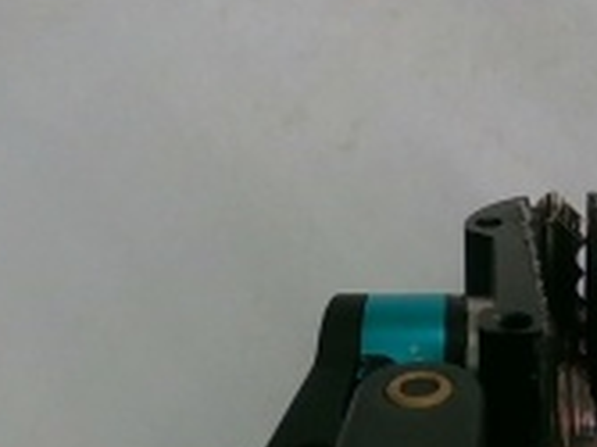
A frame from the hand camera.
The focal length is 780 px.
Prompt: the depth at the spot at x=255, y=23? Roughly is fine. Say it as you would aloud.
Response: seven inches

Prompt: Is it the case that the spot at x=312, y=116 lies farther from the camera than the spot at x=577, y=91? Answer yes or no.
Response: yes

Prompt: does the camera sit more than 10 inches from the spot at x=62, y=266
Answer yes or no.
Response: no

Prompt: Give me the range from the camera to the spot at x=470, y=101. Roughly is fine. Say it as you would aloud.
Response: six inches

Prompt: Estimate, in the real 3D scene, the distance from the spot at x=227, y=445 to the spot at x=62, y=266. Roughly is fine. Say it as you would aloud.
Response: two inches

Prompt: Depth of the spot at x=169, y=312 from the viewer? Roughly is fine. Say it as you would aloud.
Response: seven inches

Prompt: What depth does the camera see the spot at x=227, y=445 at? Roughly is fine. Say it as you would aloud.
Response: six inches

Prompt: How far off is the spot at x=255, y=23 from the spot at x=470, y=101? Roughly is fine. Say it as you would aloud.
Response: two inches

